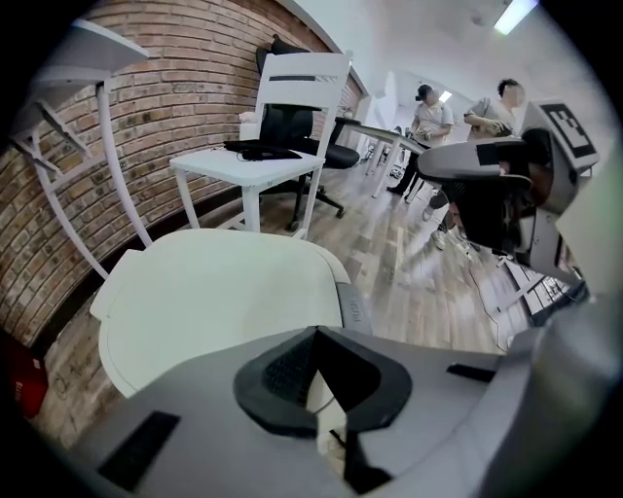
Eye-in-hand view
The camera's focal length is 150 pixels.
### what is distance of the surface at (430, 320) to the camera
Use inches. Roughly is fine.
About 22 in from the camera.

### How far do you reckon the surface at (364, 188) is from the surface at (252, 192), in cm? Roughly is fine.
Around 185 cm.

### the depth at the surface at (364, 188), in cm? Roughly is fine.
That's 176 cm.

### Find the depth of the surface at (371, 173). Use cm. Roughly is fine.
Depth: 265 cm.

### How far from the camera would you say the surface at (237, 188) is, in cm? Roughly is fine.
Close to 93 cm.

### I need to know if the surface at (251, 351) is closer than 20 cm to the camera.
Yes

